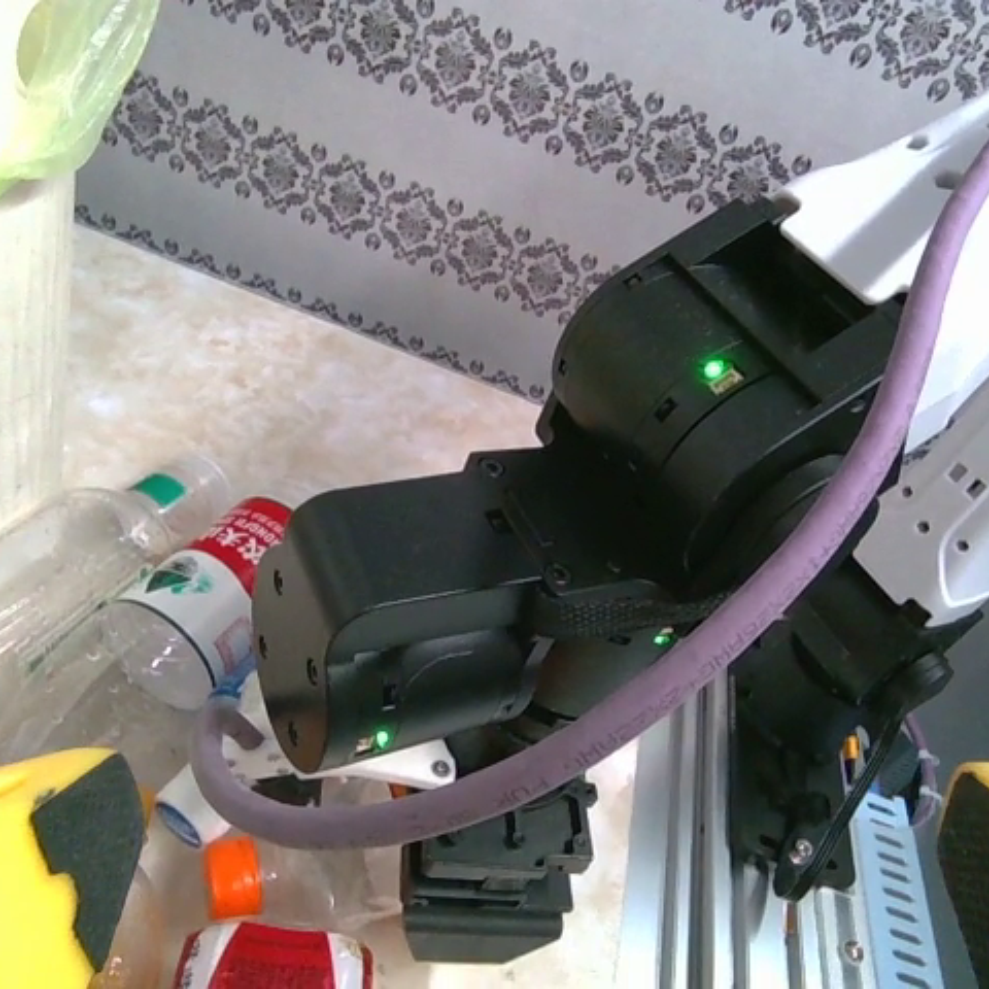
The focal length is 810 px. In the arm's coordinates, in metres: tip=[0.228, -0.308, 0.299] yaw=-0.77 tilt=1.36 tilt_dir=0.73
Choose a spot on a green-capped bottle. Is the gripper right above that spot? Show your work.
Green-capped bottle: at (83, 567)
Going straight down, the gripper lands: below the picture
Offset right in the picture ≈ -0.149 m
Offset up in the picture ≈ 0.224 m
Picture right, in the arm's axes = (cos(yaw), sin(yaw)) = (cos(-0.77), sin(-0.77)) = (0.718, -0.696)
Picture up, in the arm's axes = (-sin(yaw), cos(yaw)) = (0.696, 0.718)
Move = offset right * picture right + offset up * picture up = -0.149 * (0.718, -0.696) + 0.224 * (0.696, 0.718) = (0.049, 0.265) m
New position = tip + move = (0.228, -0.308) + (0.049, 0.265) = (0.277, -0.043) m
Length of the move = sqrt(0.049^2 + 0.265^2) = 0.269 m
Lined up (within 0.02 m)? 0.269 >= 0.02, so no
